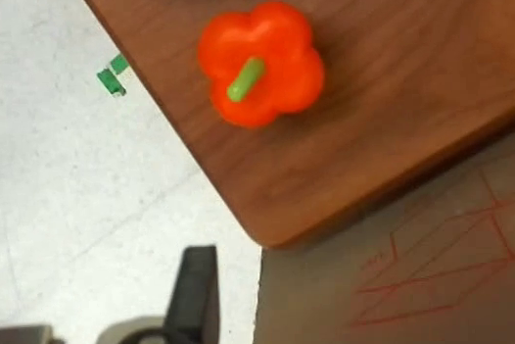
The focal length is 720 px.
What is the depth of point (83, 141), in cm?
110.8
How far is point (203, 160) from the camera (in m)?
0.34
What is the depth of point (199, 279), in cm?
13.6
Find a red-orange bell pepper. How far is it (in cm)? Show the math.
Location: (259, 56)
Endpoints: (244, 12), (277, 115)
Size in pixels = √((277 − 244)² + (115 − 12)²) = 108 px
Real size ≈ 4.1 cm
Distance = focal length × real size ÷ size in pixels = 720 × 4.1 ÷ 108 = 27.3 cm
